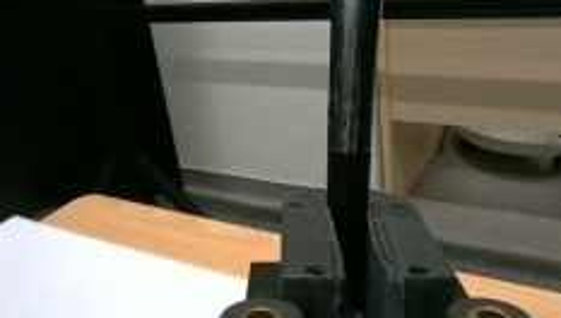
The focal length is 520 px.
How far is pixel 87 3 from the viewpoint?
1388mm

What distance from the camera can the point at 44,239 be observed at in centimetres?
54.6

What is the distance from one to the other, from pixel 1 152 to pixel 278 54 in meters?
0.779

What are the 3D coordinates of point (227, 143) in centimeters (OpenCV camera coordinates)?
(-17.8, -5.0, 179.8)

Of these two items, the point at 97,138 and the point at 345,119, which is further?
the point at 97,138

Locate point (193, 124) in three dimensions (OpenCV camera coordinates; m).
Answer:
(-0.297, -0.117, 1.829)

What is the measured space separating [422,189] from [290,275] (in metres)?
1.762

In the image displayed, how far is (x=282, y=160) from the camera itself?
171.5 cm

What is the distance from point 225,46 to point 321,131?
1.278 ft

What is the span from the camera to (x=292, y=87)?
5.153ft

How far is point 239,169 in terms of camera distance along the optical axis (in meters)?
1.825

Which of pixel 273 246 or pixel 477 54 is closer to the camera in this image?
pixel 273 246

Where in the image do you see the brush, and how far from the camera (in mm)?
(350,68), 89 mm

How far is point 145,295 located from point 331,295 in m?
0.394

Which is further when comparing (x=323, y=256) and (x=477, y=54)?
(x=477, y=54)

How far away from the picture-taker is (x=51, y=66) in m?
1.430

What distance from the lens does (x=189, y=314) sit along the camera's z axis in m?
0.408

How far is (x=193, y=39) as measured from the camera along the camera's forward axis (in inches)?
65.95
